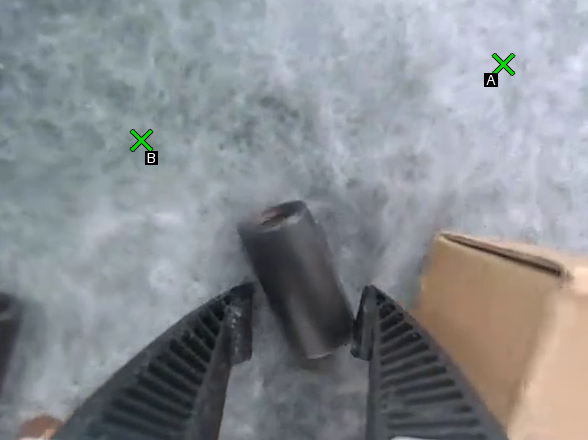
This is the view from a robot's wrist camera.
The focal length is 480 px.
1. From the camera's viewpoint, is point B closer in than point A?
yes
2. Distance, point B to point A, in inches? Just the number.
4.3
